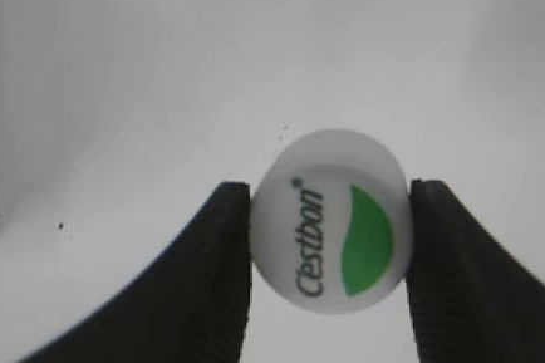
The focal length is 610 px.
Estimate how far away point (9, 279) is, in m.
0.220
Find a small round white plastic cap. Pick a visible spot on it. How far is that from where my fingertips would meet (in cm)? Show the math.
Where the fingertips would meet: pixel (332, 228), depth ≈ 12.1 cm
Small round white plastic cap: pixel (330, 234), depth ≈ 10.8 cm
Ahead = object depth - fingertip depth = 10.8 - 12.1 = -1.3 cm
Right of the fingertips ≈ 0.0 cm
Down from the fingertips ≈ -0.2 cm
Total distance = √(ahead² + right² + down²) = √((-1.3)² + 0.0² + (-0.2)²) = 1.3 cm
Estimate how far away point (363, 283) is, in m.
0.110
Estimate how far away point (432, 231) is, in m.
0.098
